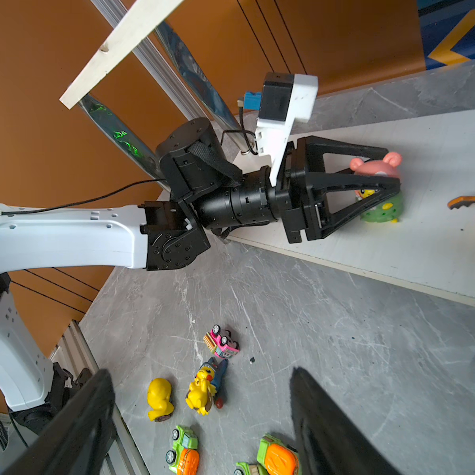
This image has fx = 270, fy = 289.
Centering the claw on the yellow figurine located at (x=160, y=388) means moving it two inches to the left and twelve inches down.
Centering the claw on the green car located at (x=181, y=457) means moving it one inch to the left and twelve inches down.
The forward offset of the yellow figurine located at (x=160, y=388) from the gripper's fingertips along the gripper's pointing direction is eight inches.
With the gripper as reference, the pink car located at (x=223, y=347) sits to the right.
The fingertips would draw level with the pink car located at (x=223, y=347) after a forward move of eight inches.
For the fingertips to be even with the green car located at (x=181, y=457), the arm must advance five inches.
